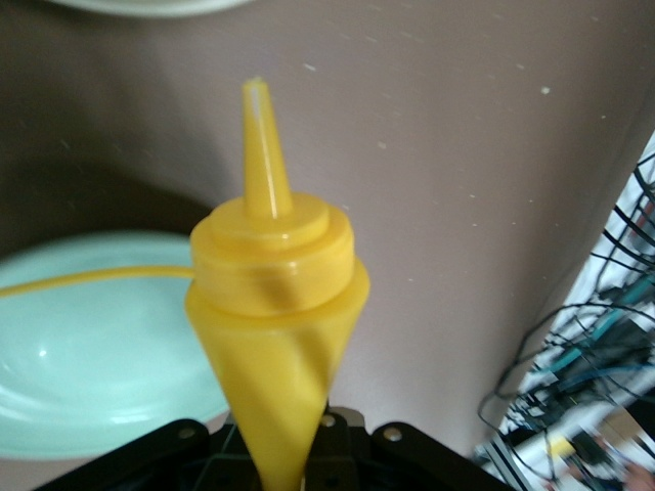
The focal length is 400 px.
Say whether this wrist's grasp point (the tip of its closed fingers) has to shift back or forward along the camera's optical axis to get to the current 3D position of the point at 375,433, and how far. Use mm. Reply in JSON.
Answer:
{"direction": "back", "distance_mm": 52}

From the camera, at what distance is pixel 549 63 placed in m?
0.264

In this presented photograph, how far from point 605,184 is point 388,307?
254 millimetres

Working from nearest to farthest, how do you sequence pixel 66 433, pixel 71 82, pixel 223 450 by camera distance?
1. pixel 223 450
2. pixel 71 82
3. pixel 66 433

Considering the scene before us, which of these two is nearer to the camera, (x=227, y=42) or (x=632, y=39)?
(x=227, y=42)

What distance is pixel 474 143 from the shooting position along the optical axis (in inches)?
11.15

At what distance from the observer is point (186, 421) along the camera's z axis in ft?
0.373

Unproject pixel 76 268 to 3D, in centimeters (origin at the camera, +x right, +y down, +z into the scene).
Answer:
(-13.4, 1.1, 20.7)

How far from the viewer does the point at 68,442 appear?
0.274 m

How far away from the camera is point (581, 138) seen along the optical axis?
13.05 inches

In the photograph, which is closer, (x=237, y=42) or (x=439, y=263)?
(x=237, y=42)

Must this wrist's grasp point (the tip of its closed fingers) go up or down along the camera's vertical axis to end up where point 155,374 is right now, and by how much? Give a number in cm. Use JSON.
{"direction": "down", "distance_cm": 3.5}

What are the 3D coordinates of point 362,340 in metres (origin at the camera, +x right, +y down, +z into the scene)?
(0.033, 0.093, 0.397)

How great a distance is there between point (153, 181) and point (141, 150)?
1.8 centimetres

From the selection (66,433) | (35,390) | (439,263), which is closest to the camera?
(35,390)

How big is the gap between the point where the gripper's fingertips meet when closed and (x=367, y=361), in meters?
0.282

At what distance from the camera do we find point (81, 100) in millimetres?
168

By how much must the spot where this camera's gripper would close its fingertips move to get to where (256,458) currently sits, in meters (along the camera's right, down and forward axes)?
(-0.007, -0.009, -0.069)

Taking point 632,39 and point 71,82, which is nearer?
point 71,82

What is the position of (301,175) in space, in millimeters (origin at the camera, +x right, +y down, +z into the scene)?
(-17, -43, 240)

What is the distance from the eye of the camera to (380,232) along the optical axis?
304mm

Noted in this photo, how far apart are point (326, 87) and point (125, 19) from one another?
0.318ft

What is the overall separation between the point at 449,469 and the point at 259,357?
5.3cm

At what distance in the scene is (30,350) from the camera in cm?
23.2

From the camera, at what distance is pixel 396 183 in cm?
27.7

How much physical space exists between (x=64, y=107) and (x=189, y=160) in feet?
0.186

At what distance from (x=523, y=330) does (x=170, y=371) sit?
486 millimetres
